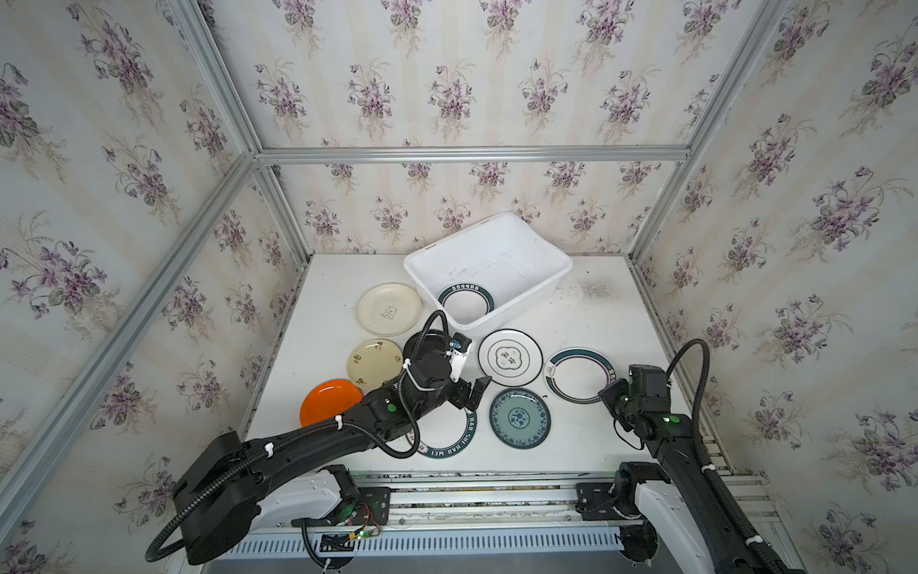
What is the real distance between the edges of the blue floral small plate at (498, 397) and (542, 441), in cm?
14.2
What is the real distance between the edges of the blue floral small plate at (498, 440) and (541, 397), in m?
0.153
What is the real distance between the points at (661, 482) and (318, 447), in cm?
60.2
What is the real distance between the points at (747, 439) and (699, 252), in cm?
49.4
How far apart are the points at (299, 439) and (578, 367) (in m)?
0.732
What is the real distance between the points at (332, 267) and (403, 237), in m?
0.268
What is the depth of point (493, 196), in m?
1.139
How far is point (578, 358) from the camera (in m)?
0.965
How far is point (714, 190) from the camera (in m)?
0.935
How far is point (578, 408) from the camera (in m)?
0.882
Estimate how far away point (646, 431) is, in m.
0.595
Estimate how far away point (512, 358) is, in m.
0.972
